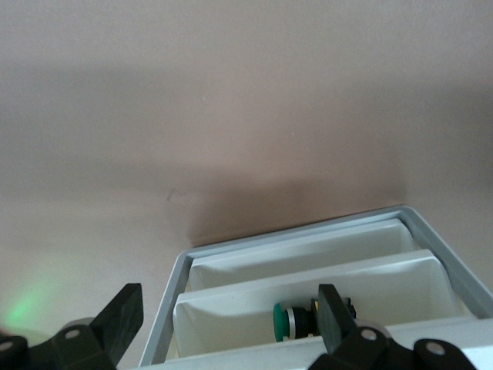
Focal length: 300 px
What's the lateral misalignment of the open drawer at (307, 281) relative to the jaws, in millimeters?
right 66

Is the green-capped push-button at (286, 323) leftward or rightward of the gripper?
right

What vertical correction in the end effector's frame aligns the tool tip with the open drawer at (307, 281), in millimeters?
down 38

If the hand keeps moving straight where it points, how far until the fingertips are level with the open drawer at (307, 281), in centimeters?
12

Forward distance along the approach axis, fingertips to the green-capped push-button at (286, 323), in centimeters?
11

